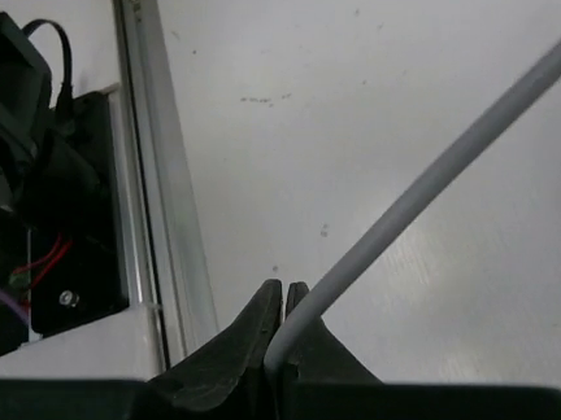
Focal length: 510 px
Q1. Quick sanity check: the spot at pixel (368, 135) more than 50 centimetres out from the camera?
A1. no

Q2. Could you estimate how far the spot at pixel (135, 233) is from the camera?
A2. 37.1 centimetres

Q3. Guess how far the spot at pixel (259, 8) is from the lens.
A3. 44.2 centimetres

